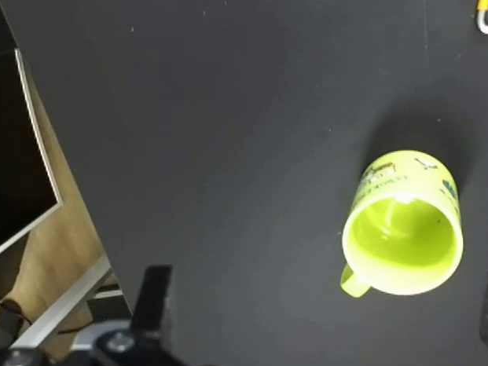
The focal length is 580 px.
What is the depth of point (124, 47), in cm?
54.2
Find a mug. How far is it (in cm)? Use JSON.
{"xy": [404, 239], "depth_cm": 50.7}
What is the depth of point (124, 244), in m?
0.649
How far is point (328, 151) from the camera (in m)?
0.522
